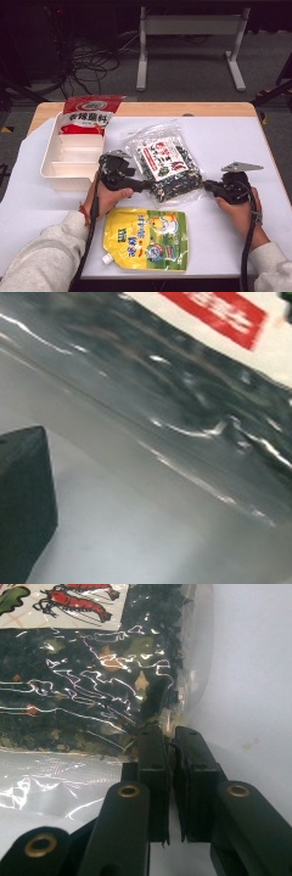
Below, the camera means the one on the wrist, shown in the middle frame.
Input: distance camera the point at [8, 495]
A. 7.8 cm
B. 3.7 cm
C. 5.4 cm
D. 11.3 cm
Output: A
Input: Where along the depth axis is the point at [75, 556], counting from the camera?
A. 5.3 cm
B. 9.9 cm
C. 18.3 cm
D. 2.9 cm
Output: B
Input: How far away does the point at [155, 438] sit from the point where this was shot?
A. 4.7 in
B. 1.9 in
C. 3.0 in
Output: A
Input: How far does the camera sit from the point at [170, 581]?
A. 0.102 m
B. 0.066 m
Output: A
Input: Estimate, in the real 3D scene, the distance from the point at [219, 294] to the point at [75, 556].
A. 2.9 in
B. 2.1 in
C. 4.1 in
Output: A
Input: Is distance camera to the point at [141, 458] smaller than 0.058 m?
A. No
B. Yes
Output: A
